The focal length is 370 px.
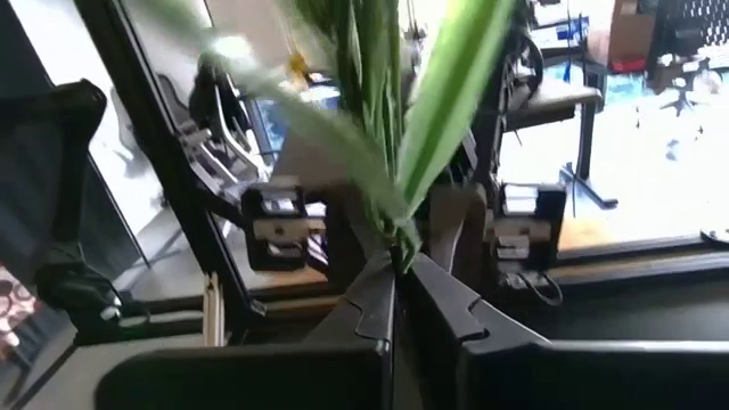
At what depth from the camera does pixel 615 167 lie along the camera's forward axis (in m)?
2.575

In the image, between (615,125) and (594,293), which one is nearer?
(594,293)

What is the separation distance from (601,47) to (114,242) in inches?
121.66

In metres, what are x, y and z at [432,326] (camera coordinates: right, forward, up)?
(0.012, 0.074, -0.024)

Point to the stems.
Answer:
(398,242)

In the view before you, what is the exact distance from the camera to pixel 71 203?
20.94 inches

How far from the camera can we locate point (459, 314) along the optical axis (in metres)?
0.068

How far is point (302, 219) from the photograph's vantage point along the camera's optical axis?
0.665ft

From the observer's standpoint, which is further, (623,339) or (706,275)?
(706,275)

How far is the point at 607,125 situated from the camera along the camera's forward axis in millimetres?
3039

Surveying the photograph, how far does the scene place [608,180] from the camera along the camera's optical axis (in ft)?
8.024

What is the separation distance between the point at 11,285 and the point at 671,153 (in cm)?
407.6

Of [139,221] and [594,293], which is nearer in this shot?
[594,293]

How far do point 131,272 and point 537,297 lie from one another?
271.8 cm

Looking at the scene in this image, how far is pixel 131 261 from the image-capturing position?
8.172 ft

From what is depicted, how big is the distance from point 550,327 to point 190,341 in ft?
1.676

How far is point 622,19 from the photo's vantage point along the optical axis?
1761mm

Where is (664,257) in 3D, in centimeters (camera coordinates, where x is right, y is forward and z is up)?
(40.7, 50.7, -7.2)
